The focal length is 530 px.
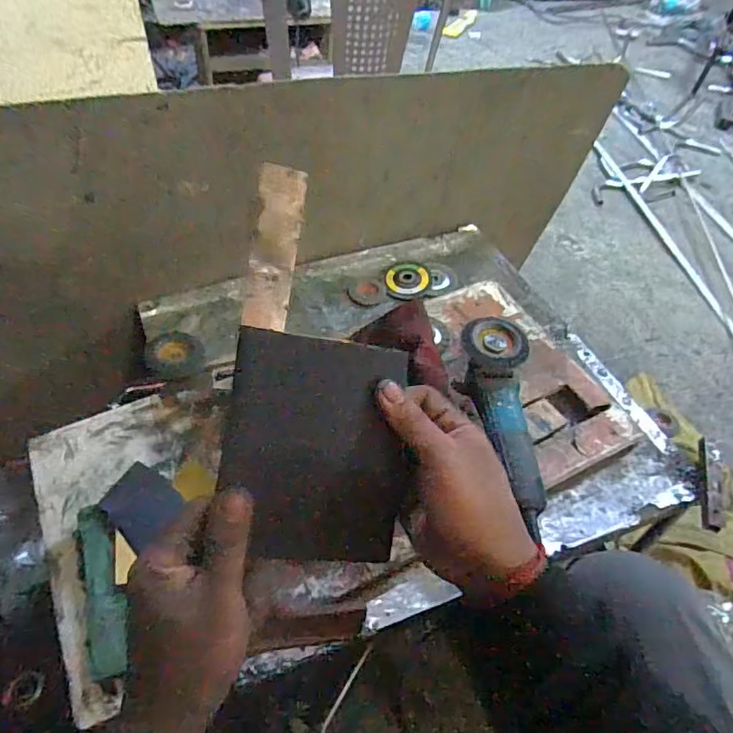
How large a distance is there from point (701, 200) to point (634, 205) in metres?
0.23

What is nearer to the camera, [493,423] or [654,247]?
[493,423]

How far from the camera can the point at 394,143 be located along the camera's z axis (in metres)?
0.85

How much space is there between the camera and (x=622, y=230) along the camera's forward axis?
1.71m

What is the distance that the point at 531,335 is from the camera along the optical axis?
84.3 cm

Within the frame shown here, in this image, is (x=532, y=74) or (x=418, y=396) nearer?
(x=418, y=396)

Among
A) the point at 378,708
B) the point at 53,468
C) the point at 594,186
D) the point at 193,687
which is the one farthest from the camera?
the point at 594,186

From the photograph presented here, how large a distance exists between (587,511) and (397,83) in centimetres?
64.2

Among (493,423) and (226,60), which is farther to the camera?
(226,60)

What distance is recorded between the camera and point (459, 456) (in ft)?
1.06

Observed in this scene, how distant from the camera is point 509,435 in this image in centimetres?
66.6

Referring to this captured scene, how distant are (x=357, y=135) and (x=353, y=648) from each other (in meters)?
0.80

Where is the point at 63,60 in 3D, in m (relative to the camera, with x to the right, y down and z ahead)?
(-0.346, -0.350, 0.611)

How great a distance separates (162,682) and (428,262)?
81.3 centimetres

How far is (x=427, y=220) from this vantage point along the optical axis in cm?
100.6

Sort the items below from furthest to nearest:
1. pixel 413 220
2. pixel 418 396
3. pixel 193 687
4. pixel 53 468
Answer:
pixel 413 220 > pixel 53 468 > pixel 418 396 > pixel 193 687

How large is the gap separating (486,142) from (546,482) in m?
0.59

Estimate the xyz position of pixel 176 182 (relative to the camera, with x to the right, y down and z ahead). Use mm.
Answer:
(-258, -250, 726)

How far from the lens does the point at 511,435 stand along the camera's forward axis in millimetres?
667

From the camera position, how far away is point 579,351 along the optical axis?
2.787ft

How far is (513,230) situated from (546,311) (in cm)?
27.9

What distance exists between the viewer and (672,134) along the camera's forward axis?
6.985ft

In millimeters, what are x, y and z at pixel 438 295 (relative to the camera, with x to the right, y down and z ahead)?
(123, -122, 909)
